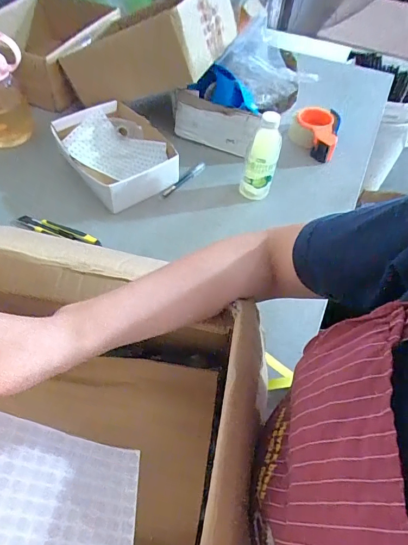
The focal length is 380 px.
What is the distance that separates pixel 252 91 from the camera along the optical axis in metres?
0.859

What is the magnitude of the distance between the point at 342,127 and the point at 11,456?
3.408ft

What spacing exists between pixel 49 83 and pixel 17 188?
24.2 centimetres

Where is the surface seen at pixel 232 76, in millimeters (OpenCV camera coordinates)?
(57, -403, 800)

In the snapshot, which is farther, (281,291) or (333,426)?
(281,291)

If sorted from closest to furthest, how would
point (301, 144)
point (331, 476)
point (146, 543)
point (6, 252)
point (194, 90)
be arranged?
point (331, 476), point (146, 543), point (6, 252), point (194, 90), point (301, 144)

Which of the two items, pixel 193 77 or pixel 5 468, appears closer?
pixel 5 468

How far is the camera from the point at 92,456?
33.6 cm

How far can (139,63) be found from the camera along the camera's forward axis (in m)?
0.934

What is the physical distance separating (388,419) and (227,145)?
2.386 feet

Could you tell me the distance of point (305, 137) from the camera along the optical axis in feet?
2.819

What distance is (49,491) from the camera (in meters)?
0.292

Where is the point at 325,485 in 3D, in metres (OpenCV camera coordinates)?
(0.071, 0.125, 0.223)

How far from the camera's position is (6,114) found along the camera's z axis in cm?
82.8

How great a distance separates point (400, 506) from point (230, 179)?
710 mm

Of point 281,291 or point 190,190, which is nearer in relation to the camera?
point 281,291

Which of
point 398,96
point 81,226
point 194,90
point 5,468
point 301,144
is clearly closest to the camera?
point 5,468

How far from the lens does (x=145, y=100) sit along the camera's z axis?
0.856 metres

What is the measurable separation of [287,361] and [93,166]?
559 mm

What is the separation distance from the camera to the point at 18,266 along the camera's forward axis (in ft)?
1.325

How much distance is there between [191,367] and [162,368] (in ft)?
0.113

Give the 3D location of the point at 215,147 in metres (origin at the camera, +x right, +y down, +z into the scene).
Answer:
(0.025, -0.276, 0.851)

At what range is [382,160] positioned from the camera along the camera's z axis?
129.0 cm
